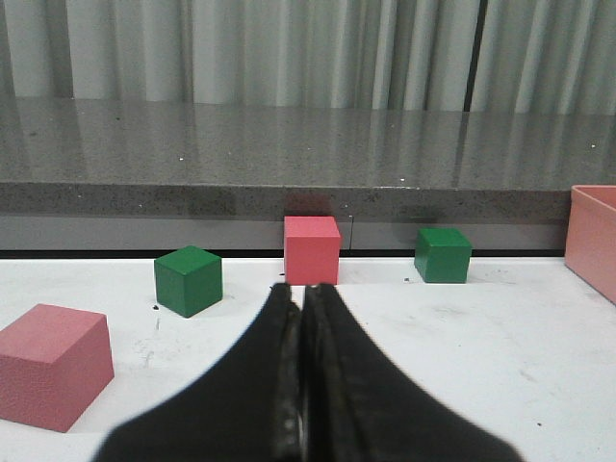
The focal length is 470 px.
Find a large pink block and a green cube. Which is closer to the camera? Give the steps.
Large pink block: at (48, 362), depth ≈ 30.9 cm
Green cube: at (443, 254), depth ≈ 53.6 cm
Comparison: 30.9 < 53.6
Answer: large pink block
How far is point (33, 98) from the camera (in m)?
1.069
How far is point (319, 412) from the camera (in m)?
0.083
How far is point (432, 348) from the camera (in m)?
0.432
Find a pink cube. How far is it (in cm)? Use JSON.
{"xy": [310, 248], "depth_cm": 51.4}
